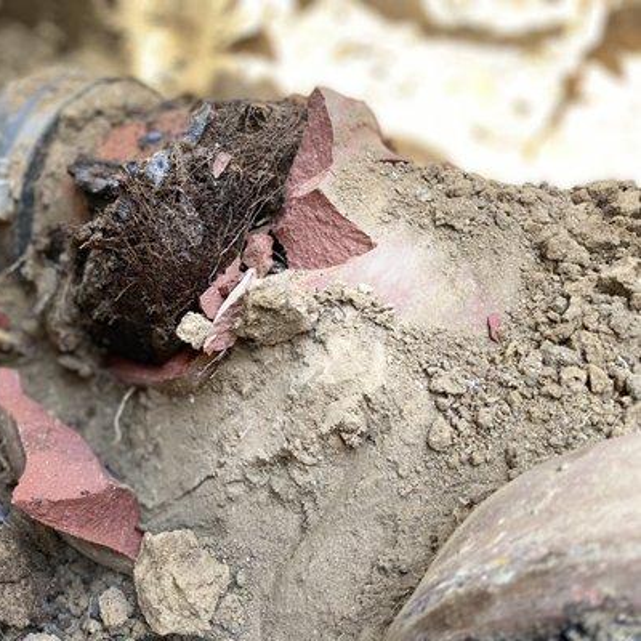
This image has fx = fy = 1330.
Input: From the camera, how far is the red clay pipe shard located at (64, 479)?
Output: The red clay pipe shard located at (64, 479) is at a depth of 70.7 cm.
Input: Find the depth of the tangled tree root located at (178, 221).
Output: The z-distance from the camera to the tangled tree root located at (178, 221) is 71.5 cm.
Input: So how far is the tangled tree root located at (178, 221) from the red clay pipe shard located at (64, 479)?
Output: The distance separating the tangled tree root located at (178, 221) and the red clay pipe shard located at (64, 479) is roughly 15.1 cm.
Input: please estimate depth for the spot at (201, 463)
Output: The spot at (201, 463) appears at a camera distance of 72.4 cm.
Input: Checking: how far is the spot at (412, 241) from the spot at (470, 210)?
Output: The actual distance between the spot at (412, 241) and the spot at (470, 210) is close to 3.6 cm.
